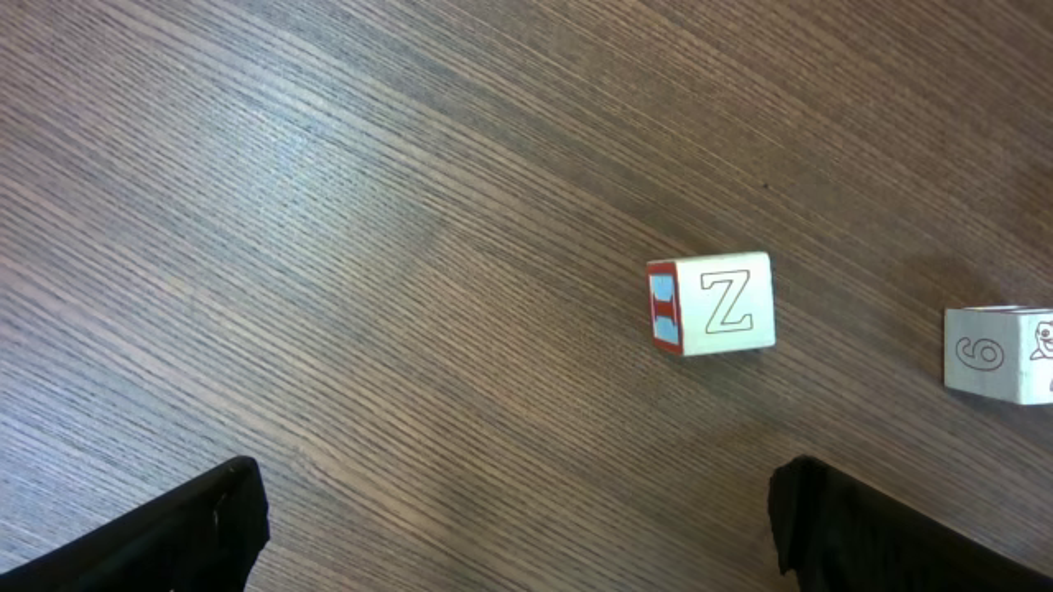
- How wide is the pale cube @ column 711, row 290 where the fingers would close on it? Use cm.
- 3.7 centimeters
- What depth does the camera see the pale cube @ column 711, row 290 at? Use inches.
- 6.4 inches
